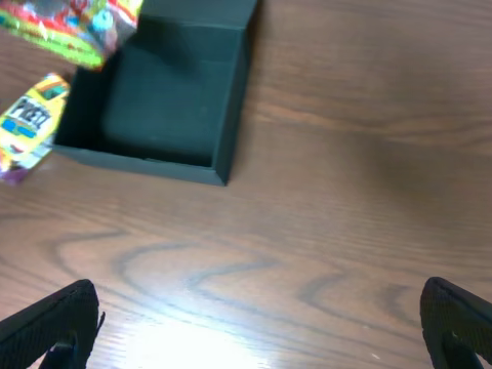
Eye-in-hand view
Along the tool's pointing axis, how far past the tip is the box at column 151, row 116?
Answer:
389 mm
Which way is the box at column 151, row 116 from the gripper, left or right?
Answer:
left
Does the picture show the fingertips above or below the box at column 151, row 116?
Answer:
below
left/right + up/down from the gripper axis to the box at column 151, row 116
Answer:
left: 147 mm and down: 37 mm
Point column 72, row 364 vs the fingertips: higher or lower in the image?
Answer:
lower
